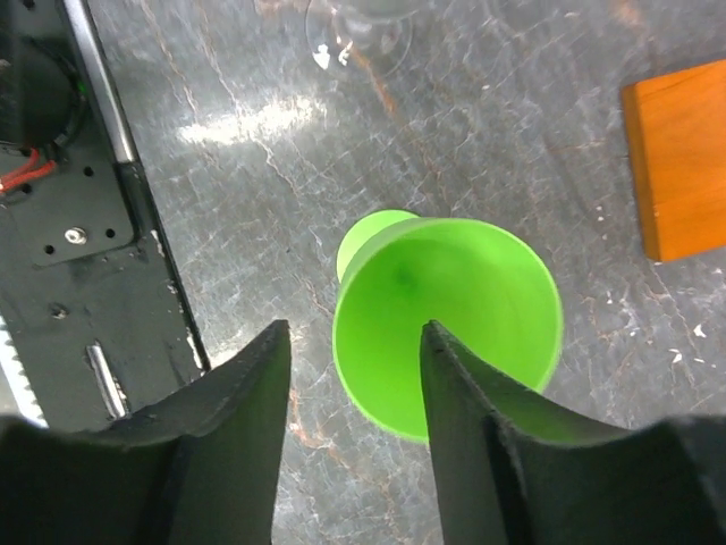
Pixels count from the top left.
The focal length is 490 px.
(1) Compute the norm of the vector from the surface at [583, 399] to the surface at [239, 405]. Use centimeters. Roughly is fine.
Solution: around 34 cm
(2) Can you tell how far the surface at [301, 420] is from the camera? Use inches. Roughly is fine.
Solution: around 14 in
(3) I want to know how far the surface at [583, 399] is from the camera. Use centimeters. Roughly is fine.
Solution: around 37 cm
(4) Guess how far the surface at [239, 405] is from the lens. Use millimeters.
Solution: around 85 mm
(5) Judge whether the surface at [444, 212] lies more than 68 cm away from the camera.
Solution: no
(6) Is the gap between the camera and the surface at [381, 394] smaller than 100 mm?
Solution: no
